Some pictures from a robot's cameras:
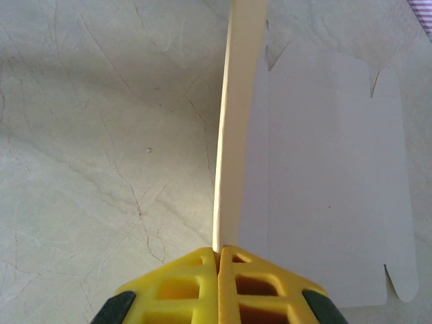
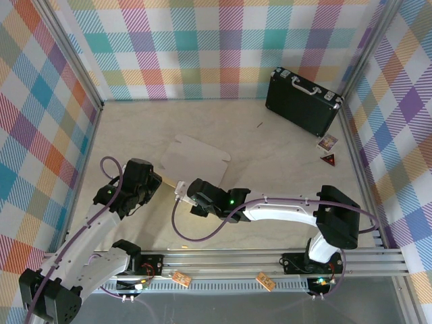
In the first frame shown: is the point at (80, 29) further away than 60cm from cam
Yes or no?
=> No.
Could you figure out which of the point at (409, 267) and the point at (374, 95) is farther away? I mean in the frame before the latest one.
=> The point at (374, 95).
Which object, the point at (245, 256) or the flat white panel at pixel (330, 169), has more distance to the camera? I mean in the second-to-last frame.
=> The flat white panel at pixel (330, 169).
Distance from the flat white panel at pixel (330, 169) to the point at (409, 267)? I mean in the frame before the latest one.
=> 14.0cm.
